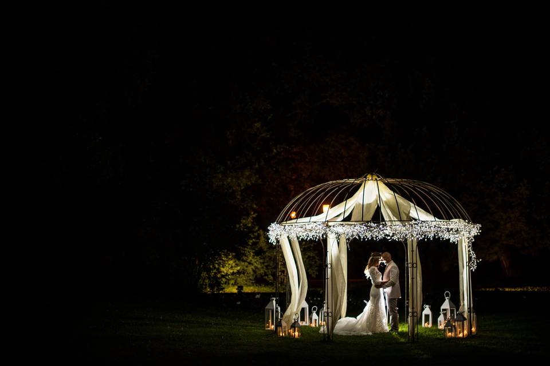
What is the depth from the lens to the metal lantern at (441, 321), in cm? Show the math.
Edges: (441, 312), (441, 329)
True span parallel to the image plane ≈ 35.9 cm
Apparent span = 329 − 312 = 17 px
Focal length ≈ 770 px
Distance = focal length × true span ÷ apparent span = 770 × 35.9 ÷ 17 = 1626.1 cm
